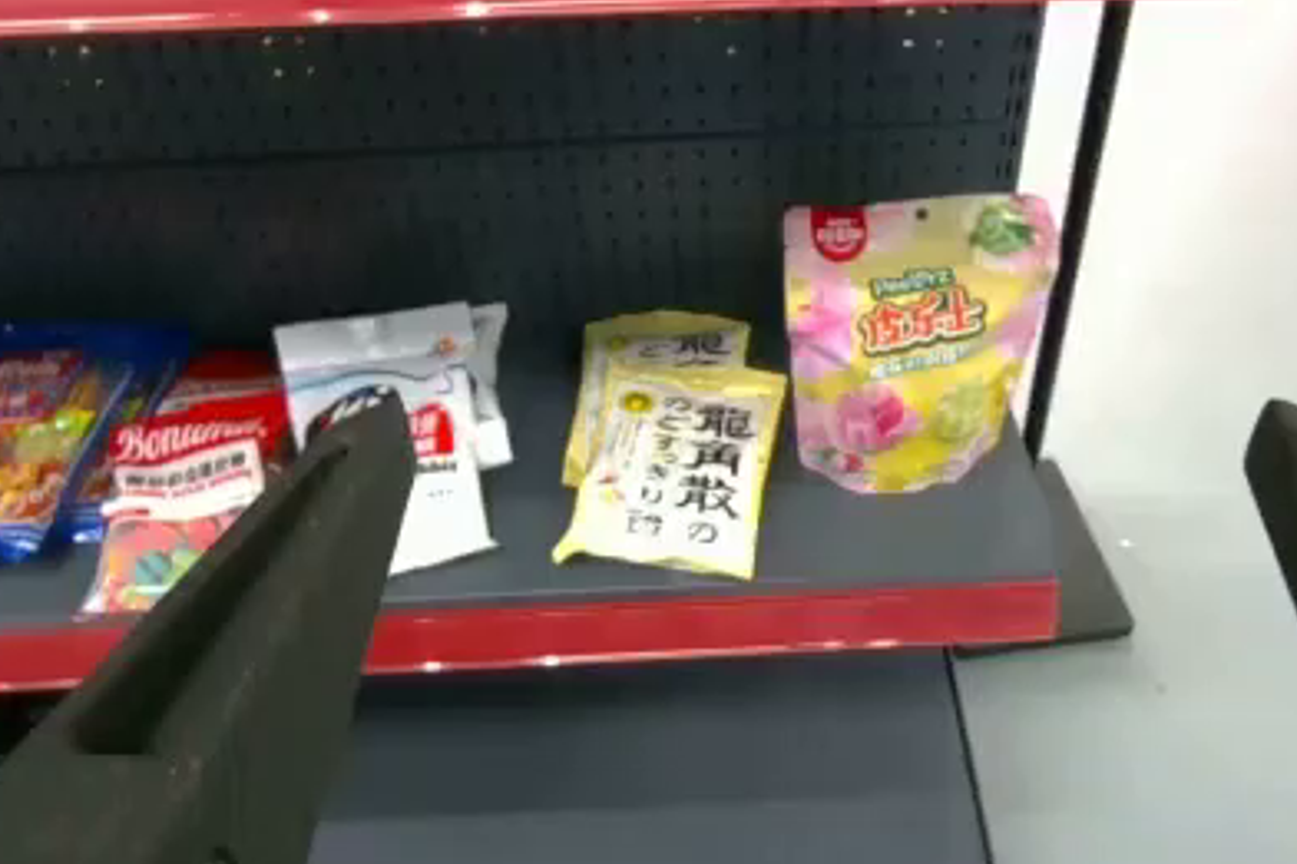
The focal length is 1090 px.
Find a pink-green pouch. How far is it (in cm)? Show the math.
Position in the image: (918, 339)
Endpoints: (787, 354), (1035, 337)
Size in pixels = sqrt((1035 - 787)**2 + (354 - 337)**2) = 249 px
Real size ~ 16.6 cm
Distance from the camera = focal length * real size / size in pixels = 1090 * 16.6 / 249 = 72.7 cm
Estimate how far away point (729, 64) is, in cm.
76.9
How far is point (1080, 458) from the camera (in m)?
1.590
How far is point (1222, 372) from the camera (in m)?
1.709
